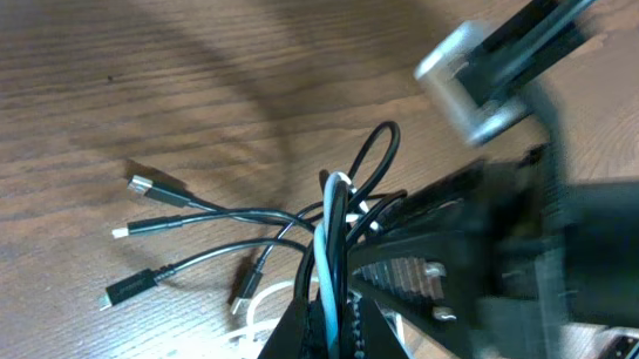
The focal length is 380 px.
<question>how far away is the spot at 342,21 from the camera in this shot
Reply in plain English.</question>
<answer>It's 35.5cm away.</answer>
<question>how far away is the spot at 99,271 from the camera in this shot
Reply in plain English.</question>
<answer>It's 24.9cm away.</answer>
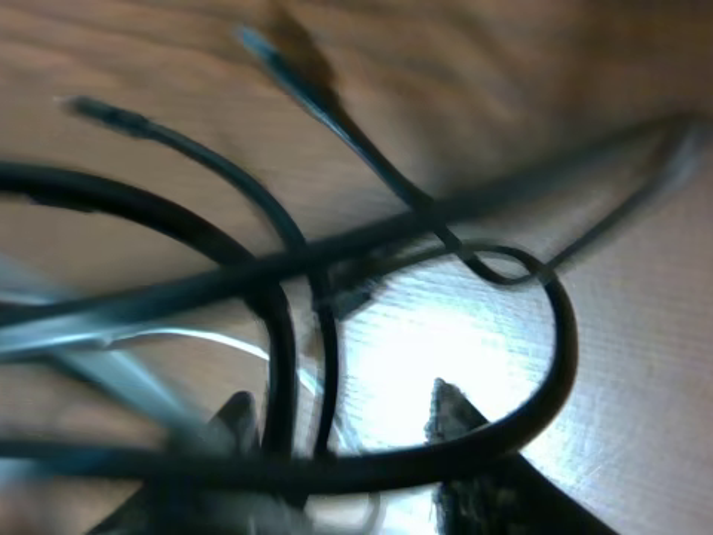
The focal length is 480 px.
<question>how far away is the spot at 465,440 from the camera in this shot
Reply in plain English.</question>
<answer>It's 7.5cm away.</answer>
<question>how far away is the spot at 146,112 from the camera in this shot
Reply in plain English.</question>
<answer>It's 22.5cm away.</answer>
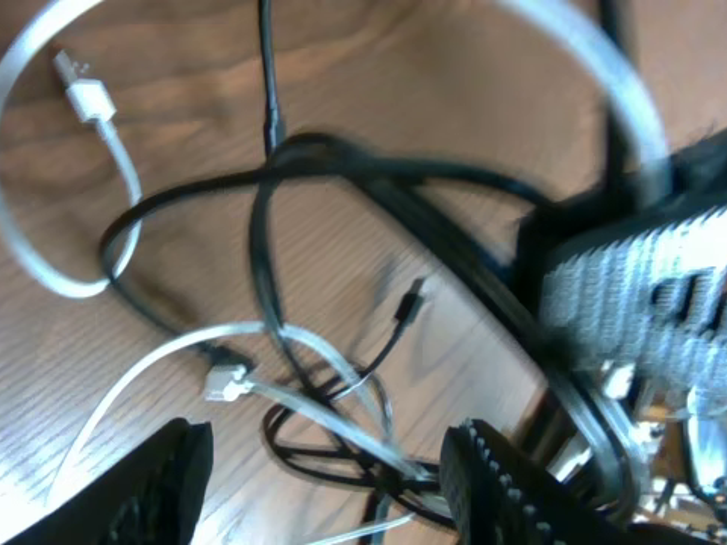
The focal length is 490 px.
<question>how far away is the spot at 662,355 from the camera in this shot
Reply in plain English.</question>
<answer>It's 8.1cm away.</answer>
<question>how far away is the spot at 376,421 from the camera in this shot
Reply in plain English.</question>
<answer>It's 33.1cm away.</answer>
